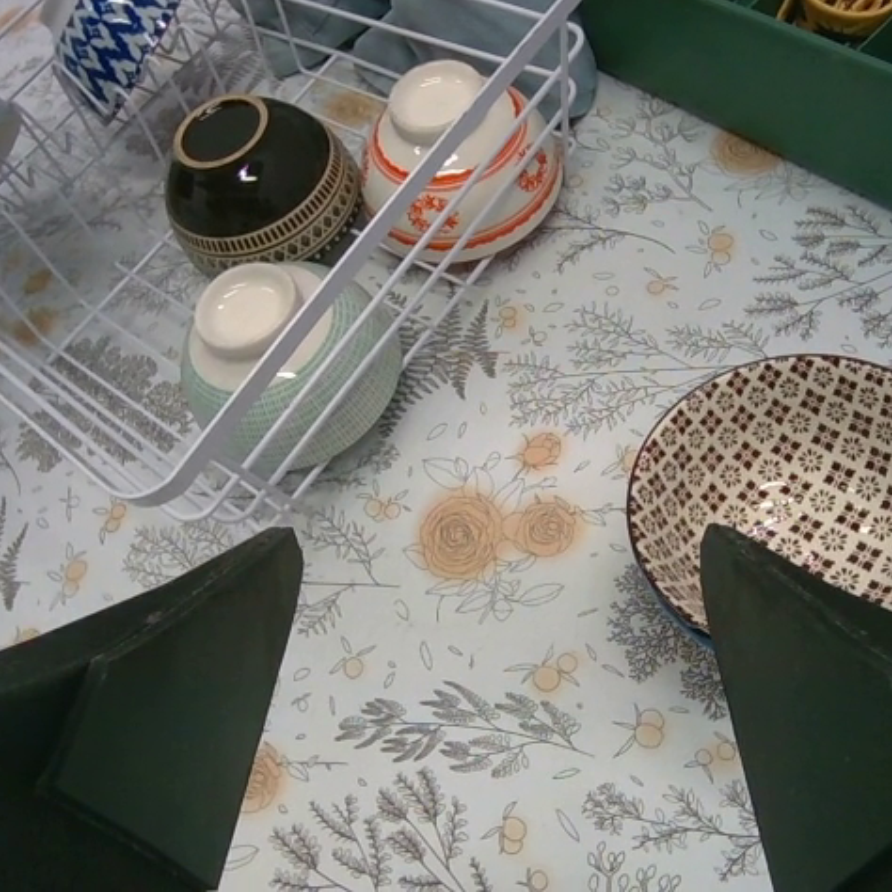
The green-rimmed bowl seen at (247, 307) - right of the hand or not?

No.

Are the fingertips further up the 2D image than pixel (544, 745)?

Yes.

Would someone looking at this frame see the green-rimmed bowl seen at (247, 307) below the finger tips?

No.

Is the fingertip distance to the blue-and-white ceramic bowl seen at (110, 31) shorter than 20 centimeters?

No.

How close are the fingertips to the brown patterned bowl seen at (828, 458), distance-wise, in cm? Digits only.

19.6

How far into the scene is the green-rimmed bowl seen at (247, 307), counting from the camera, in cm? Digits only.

33.1

